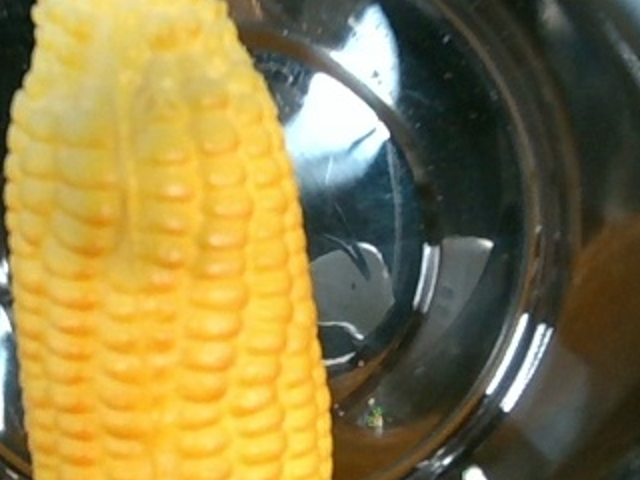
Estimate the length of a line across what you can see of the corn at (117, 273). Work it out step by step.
Real size: about 4.2 cm
Opposite edges: (13, 287), (305, 249)
Apparent size = sqrt((305 - 13)^2 + (287 - 249)^2) = 294 px
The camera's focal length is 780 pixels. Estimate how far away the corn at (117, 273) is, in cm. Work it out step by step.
Depth = focal length * real size / apparent size = 780 * 4.2 / 294 = 11.1 cm
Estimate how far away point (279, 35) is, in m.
0.211
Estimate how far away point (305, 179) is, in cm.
23.1
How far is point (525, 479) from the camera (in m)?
0.192
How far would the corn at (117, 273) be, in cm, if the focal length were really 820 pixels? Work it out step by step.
Depth = focal length * real size / apparent size = 820 * 4.2 / 294 = 11.7 cm
